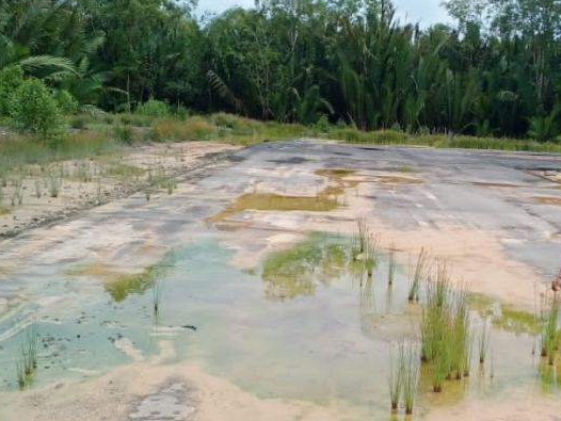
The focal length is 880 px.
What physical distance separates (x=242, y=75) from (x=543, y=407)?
3869 centimetres

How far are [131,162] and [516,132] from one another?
1042 inches

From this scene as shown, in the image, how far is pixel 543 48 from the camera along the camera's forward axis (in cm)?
4201

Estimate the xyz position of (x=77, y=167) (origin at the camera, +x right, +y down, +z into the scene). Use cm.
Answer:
(-382, -79, 1720)

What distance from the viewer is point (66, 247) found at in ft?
29.9

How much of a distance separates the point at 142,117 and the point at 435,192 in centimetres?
1940

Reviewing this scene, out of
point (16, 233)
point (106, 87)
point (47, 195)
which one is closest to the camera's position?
point (16, 233)

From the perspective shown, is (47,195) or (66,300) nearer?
(66,300)

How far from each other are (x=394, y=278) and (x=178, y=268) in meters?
2.01

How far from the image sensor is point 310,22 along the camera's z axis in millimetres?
44551

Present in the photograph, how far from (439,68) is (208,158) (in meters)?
20.7

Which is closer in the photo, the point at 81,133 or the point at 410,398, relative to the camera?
the point at 410,398

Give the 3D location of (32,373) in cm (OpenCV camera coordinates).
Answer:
(-140, 93, 506)

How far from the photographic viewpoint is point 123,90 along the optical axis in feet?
131

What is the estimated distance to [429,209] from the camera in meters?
13.3

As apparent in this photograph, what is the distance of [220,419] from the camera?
176 inches

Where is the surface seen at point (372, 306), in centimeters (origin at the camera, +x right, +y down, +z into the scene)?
(74, 77, 701)

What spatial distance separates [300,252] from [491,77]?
1334 inches

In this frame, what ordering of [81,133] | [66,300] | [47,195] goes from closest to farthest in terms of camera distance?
[66,300] → [47,195] → [81,133]

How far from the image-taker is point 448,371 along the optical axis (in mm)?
5181

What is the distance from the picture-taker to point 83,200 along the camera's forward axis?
41.7ft

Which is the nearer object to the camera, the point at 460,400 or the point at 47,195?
the point at 460,400

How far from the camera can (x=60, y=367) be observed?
5.23 metres
